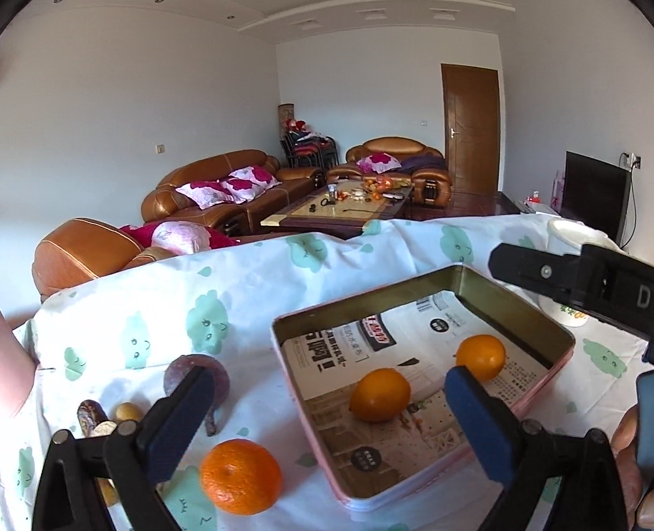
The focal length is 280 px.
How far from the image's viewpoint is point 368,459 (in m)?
0.14

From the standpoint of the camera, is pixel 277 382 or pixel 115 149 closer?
pixel 277 382

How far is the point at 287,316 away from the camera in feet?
0.69

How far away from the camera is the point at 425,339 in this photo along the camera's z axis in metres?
0.23

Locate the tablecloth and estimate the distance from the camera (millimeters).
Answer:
(155, 297), 252 millimeters

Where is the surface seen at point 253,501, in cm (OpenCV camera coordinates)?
(-3.9, 11.9, 10.0)

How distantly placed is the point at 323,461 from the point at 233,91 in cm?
401.4

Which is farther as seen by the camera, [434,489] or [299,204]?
[299,204]

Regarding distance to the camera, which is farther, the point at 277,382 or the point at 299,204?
the point at 299,204

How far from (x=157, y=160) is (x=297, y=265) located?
2.76 m

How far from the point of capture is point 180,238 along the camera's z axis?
1.16m

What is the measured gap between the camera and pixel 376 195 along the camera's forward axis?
6.274ft

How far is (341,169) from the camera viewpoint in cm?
342.2

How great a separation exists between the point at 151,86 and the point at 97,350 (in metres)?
2.96

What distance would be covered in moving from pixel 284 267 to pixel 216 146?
332.0 cm

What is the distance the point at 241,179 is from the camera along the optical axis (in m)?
2.60

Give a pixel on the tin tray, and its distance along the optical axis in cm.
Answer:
[559, 337], 15.7 cm

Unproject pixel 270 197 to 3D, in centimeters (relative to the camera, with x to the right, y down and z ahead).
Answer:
(-53.8, -65.2, 256.5)

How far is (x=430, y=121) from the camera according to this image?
11.683ft
